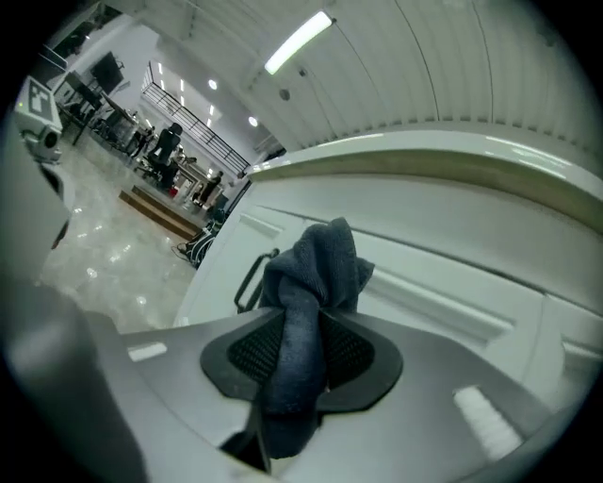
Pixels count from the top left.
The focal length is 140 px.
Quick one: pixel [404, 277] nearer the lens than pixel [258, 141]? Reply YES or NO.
YES
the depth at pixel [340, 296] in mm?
99
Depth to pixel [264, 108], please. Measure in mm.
2212
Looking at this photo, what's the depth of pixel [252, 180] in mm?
464
